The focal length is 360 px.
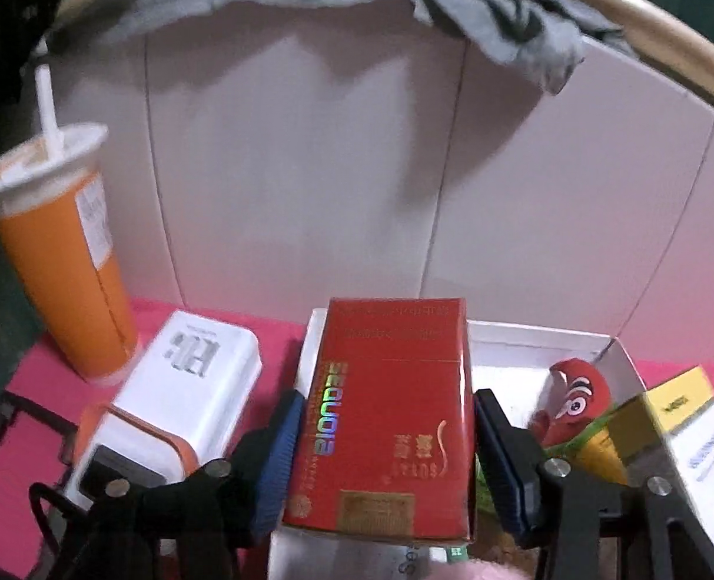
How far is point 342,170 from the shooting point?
8.33 inches

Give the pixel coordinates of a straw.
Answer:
(48, 110)

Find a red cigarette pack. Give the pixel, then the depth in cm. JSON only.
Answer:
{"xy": [386, 425], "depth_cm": 9.7}

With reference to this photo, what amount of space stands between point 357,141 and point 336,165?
0.02m

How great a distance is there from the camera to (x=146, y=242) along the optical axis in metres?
0.25

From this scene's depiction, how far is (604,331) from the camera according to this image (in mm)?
265

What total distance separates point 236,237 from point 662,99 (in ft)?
1.01

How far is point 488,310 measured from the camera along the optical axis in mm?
265

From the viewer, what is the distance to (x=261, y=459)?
0.08 meters

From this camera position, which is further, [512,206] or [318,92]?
[512,206]

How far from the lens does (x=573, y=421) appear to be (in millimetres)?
188

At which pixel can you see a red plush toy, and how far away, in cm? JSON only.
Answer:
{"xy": [574, 395], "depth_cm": 20.3}

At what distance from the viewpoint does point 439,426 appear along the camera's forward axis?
9.4cm

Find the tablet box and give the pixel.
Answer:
[703,466]

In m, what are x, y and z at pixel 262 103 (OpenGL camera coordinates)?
(-0.057, 0.109, -0.189)

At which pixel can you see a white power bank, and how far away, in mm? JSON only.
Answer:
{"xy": [180, 395], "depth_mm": 180}

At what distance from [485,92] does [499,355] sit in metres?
0.18

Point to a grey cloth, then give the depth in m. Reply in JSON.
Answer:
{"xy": [510, 19], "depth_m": 0.136}

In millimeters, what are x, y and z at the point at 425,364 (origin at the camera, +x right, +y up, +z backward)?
(21, -23, -109)

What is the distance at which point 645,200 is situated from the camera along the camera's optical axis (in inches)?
7.51

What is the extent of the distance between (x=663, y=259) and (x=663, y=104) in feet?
0.42

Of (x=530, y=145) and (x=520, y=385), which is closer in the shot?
(x=530, y=145)

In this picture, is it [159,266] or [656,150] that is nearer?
[656,150]
